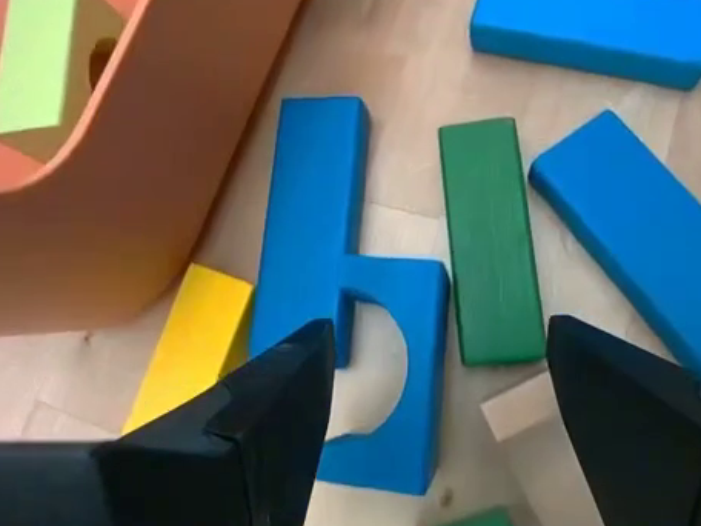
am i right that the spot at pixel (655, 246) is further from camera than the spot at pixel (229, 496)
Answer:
Yep.
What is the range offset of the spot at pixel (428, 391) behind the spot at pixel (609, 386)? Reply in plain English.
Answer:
That's about 52 millimeters.
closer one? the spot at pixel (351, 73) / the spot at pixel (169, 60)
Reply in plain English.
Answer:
The spot at pixel (169, 60) is closer.
